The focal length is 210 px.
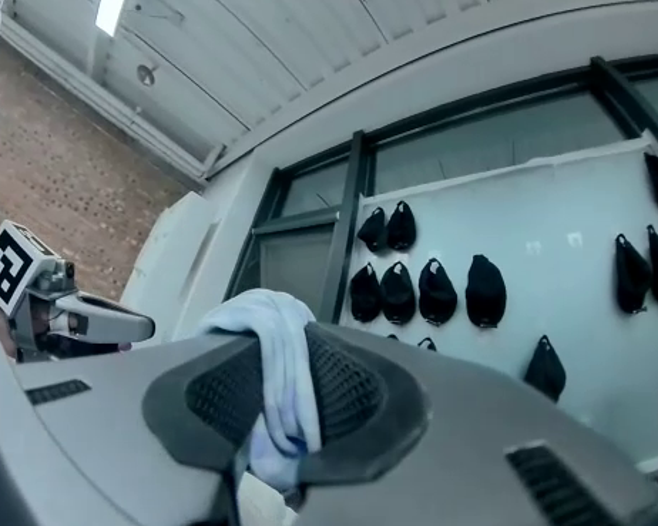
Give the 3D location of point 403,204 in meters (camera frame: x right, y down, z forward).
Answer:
(0.397, -0.292, 1.086)

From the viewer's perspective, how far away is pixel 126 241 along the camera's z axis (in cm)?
167.2

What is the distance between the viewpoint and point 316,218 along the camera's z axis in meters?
1.31

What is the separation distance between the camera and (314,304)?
137.4 cm

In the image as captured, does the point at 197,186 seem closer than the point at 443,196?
No

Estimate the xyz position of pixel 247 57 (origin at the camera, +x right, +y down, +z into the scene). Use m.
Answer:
(-0.586, -1.562, 1.104)

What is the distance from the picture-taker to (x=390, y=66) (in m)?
0.99

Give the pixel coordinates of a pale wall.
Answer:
[554, 244]

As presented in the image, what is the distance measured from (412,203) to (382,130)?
664mm

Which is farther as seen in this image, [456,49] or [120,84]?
[120,84]

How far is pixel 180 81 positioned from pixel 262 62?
93.6 centimetres

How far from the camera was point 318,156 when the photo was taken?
66.74 inches

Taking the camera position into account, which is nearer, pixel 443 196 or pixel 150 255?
pixel 443 196

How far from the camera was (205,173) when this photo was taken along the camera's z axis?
206.2 centimetres

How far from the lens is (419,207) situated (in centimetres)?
105.8

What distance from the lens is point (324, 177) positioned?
1757mm

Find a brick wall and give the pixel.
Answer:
(83, 196)

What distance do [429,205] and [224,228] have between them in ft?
4.63

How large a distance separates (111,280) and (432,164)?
9.749ft
